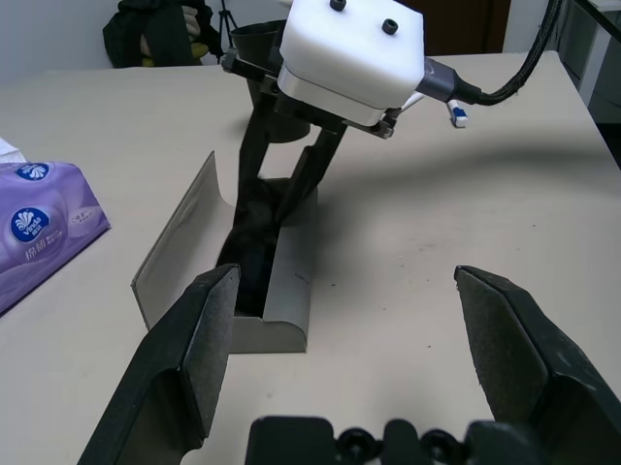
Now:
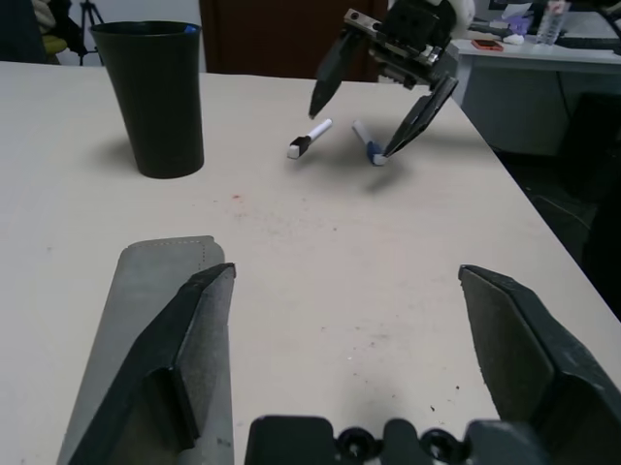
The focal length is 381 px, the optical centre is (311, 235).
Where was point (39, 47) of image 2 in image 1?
[188, 53]
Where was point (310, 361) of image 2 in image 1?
[371, 258]
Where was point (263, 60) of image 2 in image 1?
hidden
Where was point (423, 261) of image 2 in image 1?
[479, 199]
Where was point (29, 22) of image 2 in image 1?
[182, 33]
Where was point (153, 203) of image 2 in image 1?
[270, 160]
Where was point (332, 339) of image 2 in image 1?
[389, 246]
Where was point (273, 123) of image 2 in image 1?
hidden
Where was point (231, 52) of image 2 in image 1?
hidden
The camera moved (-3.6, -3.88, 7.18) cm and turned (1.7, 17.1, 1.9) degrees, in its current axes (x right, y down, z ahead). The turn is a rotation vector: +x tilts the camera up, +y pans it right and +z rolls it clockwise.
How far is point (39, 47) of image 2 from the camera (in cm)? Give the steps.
Match in image 1: (188, 53)
Lens distortion: small
Without the rotation = (188, 53) rotated by (-1.7, -17.1, -1.9) degrees = (40, 45)
Disparity in y = 45 - 47 = -2 px, too small to triangulate
Depth: about 130.5 cm
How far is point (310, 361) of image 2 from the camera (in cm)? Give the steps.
Match in image 1: (371, 258)
Lens distortion: small
Without the rotation = (371, 258) rotated by (-1.7, -17.1, -1.9) degrees = (257, 269)
Disparity in y = 269 - 361 = -92 px
Pixels from centre = 269 - 235 = 34 px
Depth = (focal length * move down - pixels from centre * move ahead) / disparity = (381 * (-3.88) - 34 * 7.18) / (-92) = (-1478.28 - 244.12) / (-92) = -1722.4 / (-92) = 18.7 cm
